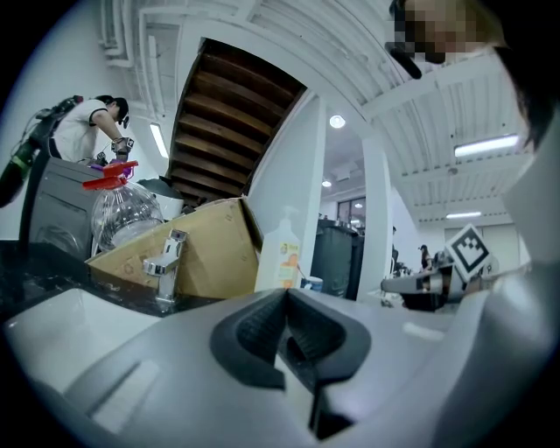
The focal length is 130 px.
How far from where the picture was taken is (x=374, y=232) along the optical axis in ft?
3.995

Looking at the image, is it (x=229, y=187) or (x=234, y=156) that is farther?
(x=229, y=187)

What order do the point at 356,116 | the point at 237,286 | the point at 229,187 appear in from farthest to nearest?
the point at 229,187 > the point at 356,116 > the point at 237,286

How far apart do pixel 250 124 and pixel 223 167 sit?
2.664 ft

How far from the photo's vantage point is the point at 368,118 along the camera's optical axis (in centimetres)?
126.8

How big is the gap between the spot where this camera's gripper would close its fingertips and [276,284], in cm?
23.5

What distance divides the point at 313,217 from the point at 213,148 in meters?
1.732

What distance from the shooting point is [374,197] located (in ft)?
4.265

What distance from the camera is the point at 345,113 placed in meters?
1.240

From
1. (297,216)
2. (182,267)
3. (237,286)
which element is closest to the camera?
(182,267)

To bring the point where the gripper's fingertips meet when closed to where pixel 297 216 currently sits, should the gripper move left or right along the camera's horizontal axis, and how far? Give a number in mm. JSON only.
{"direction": "right", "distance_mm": 96}

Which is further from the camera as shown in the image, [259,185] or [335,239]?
[259,185]

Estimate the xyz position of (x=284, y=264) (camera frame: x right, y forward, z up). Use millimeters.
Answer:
(6, 340, -110)

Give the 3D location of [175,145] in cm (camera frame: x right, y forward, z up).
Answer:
(-152.7, 141.4, 111.0)

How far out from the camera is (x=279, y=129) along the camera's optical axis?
60.82 inches

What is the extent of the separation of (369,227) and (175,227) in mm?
1568

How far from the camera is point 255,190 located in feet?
6.921

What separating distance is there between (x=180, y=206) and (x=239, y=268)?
116.9 cm

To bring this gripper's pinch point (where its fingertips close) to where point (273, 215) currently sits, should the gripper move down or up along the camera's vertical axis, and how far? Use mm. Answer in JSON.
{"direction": "up", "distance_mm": 127}

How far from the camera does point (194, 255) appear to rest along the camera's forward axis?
0.309 metres

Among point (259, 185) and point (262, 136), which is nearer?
point (262, 136)

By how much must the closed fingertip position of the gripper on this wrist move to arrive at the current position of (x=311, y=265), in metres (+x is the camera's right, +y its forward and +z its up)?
(0.228, 0.910, -0.288)

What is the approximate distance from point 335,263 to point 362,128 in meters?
1.756

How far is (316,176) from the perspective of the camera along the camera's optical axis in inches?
36.07

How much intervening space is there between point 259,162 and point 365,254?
1.876m

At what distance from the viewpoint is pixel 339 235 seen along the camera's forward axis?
1093 millimetres

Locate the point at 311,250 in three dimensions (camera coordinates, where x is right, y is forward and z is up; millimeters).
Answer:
(189, 827, -177)
